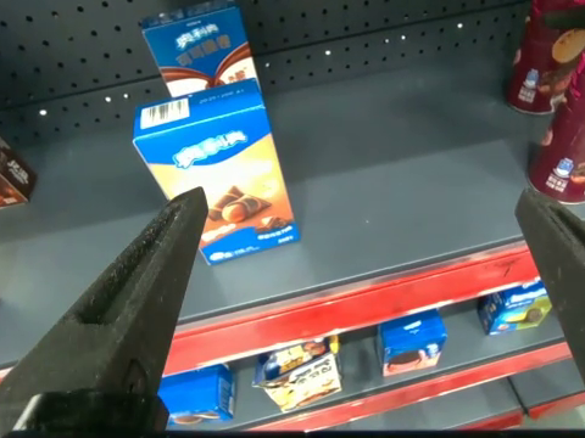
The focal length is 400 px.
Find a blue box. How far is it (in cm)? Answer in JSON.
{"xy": [196, 35], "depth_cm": 35.2}
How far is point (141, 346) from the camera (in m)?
0.082
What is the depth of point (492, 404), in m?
1.026
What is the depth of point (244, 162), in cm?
28.0
